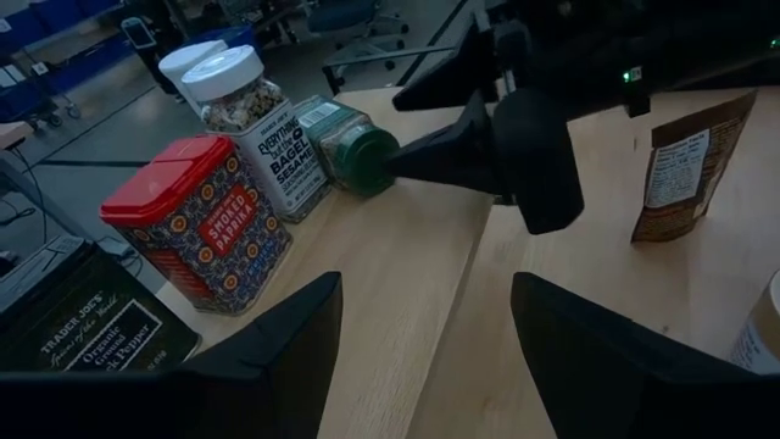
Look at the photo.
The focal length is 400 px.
Prompt: vertical gripper-frame offset to the white-lidded jar at (248, 114)?
[A] 37 millimetres down
[B] 37 millimetres up
Response: B

Prompt: What would it take, sideways and vertically, for the arm to point at the green jar at (354, 145)?
[A] 36 millimetres right and 15 millimetres up
[B] 36 millimetres left and 15 millimetres up
Response: B

Prompt: My fingers vs the white-lidded jar at (248, 114): how far apart, left to right?
[A] 93 millimetres left
[B] 93 millimetres right
Response: A

Prompt: Distance the end effector must still advance to draw even with the white-lidded jar at (248, 114)?
[A] 134 millimetres
[B] 222 millimetres
[C] 49 millimetres
[D] 81 millimetres
Response: A

